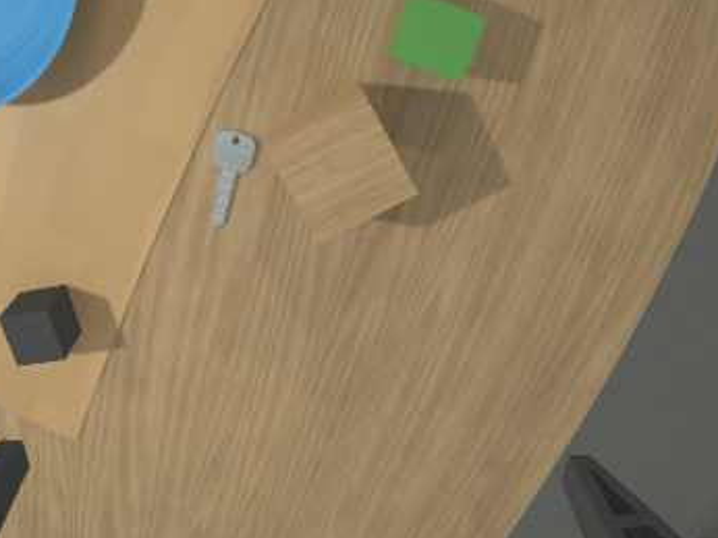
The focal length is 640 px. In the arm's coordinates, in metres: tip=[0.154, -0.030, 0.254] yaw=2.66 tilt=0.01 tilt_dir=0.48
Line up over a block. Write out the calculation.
Block: at (339, 163)
Spot straight below the gripper: (306, 159)
Error right in the picture ≈ 0.015 m
Error up in the picture ≈ -0.001 m
Picture right, in the arm's axes = (cos(yaw), sin(yaw)) = (cos(2.66), sin(2.66)) = (-0.886, 0.463)
Picture up, in the arm's axes = (-sin(yaw), cos(yaw)) = (-0.463, -0.886)
Move = error right × picture right + error up × picture up = 0.015 × (-0.886, 0.463) + (-0.001) × (-0.463, -0.886) = (-0.013, 0.008) m
New position = tip + move = (0.154, -0.030) + (-0.013, 0.008) = (0.141, -0.022) m
Distance to move = √((-0.013)² + 0.008²) = 0.015 m
Already lined up (within 0.02 m)? 0.015 < 0.02, so yes
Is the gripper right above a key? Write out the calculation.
Key: at (229, 165)
Spot straight below the gripper: (306, 159)
Error right in the picture ≈ -0.038 m
Error up in the picture ≈ -0.015 m
Picture right, in the arm's axes = (cos(yaw), sin(yaw)) = (cos(2.66), sin(2.66)) = (-0.886, 0.463)
Picture up, in the arm's axes = (-sin(yaw), cos(yaw)) = (-0.463, -0.886)
Move = error right × picture right + error up × picture up = -0.038 × (-0.886, 0.463) + (-0.015) × (-0.463, -0.886) = (0.041, -0.004) m
New position = tip + move = (0.154, -0.030) + (0.041, -0.004) = (0.195, -0.034) m
Distance to move = √(0.041² + (-0.004)²) = 0.041 m
Lined up (within 0.02 m)? 0.041 ≥ 0.02, so no
